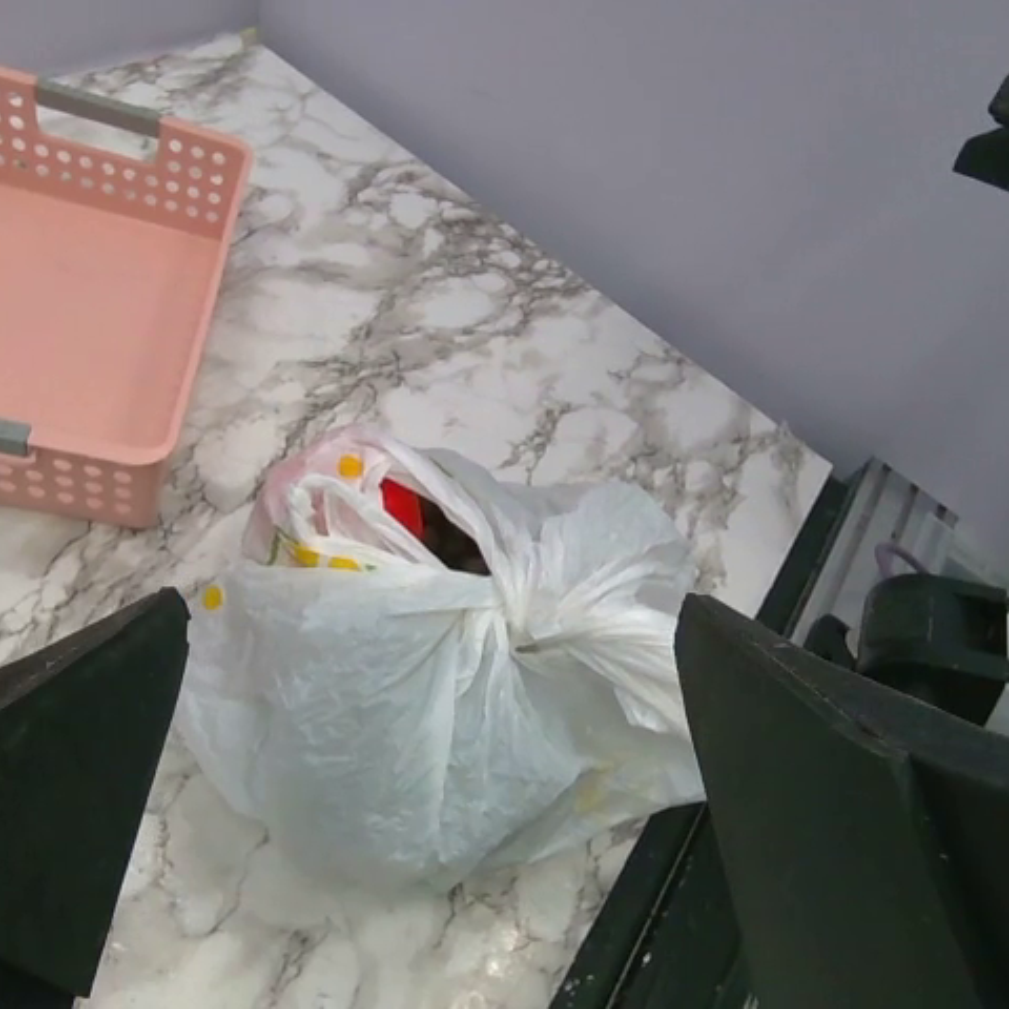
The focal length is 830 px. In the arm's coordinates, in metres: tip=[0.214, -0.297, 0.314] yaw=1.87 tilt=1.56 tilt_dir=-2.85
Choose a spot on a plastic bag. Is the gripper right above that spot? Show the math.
Plastic bag: pixel (419, 719)
Where the gripper would land: (238, 951)
Gap right in the picture ≈ 0.045 m
Gap up in the picture ≈ 0.060 m
Picture right, in the arm's axes = (cos(yaw), sin(yaw)) = (cos(1.87), sin(1.87)) = (-0.295, 0.956)
Picture up, in the arm's axes = (-sin(yaw), cos(yaw)) = (-0.956, -0.295)
Move = gap right × picture right + gap up × picture up = 0.045 × (-0.295, 0.956) + 0.060 × (-0.956, -0.295) = (-0.071, 0.025) m
Target = tip + move = (0.214, -0.297) + (-0.071, 0.025) = (0.143, -0.272) m
Distance to move = √((-0.071)² + 0.025²) = 0.075 m
Lined up (within 0.02 m)? 0.075 ≥ 0.02, so no
